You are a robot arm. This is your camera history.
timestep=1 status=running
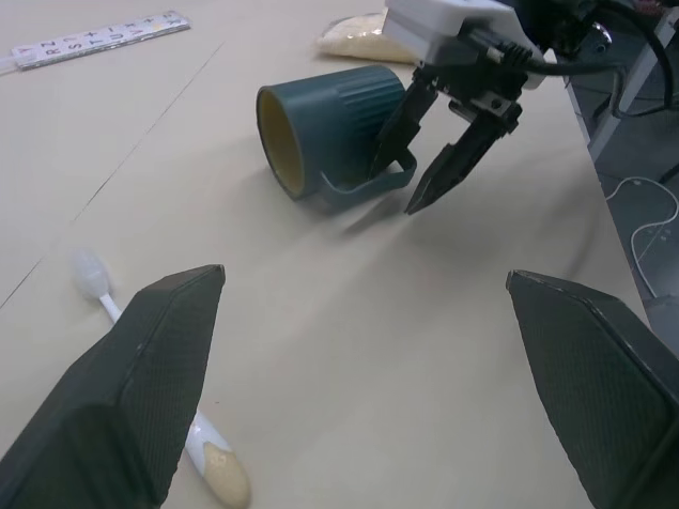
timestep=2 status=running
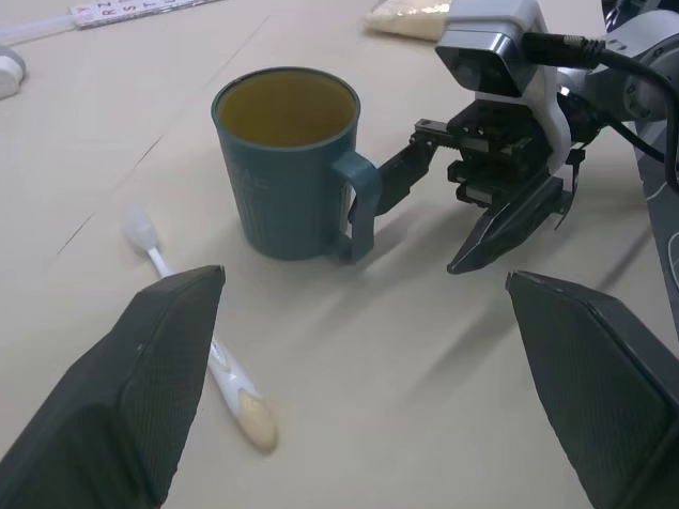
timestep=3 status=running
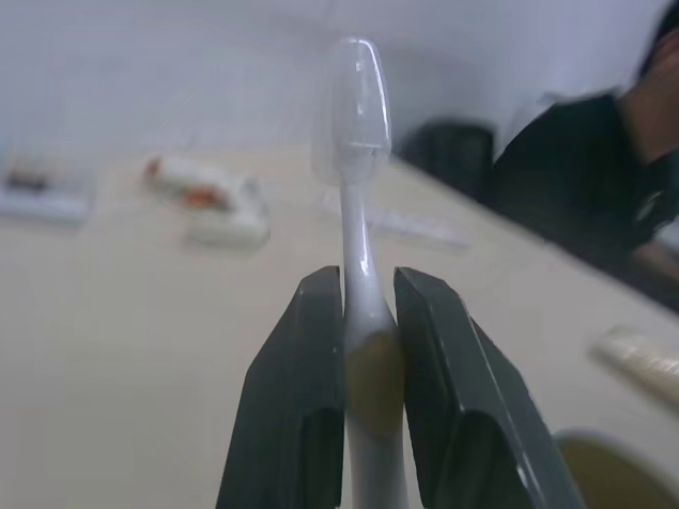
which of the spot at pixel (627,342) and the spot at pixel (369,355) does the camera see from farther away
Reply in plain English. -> The spot at pixel (627,342), by depth.
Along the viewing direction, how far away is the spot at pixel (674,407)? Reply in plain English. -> It's roughly 395 millimetres from the lens.
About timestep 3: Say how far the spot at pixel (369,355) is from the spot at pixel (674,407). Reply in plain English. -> About 461 millimetres.
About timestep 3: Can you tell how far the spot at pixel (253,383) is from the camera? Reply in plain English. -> Looks like 65 millimetres.
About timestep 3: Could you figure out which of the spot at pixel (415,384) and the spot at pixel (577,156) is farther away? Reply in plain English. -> That would be the spot at pixel (577,156).
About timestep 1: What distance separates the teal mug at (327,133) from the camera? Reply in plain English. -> I'd say 277 millimetres.
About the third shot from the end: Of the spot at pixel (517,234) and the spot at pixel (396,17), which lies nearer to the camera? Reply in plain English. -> The spot at pixel (396,17) is the nearer one.
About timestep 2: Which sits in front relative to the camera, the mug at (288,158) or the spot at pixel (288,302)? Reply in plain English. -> The mug at (288,158), by the look of it.
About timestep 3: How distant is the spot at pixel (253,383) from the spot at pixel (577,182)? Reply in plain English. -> I get 934 millimetres.
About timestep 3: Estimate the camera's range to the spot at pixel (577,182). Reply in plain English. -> 842 millimetres, roughly.
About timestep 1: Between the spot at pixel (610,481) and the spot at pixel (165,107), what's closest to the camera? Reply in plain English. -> Going with the spot at pixel (610,481).
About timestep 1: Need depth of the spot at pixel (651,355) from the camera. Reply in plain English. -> Depth: 63 millimetres.
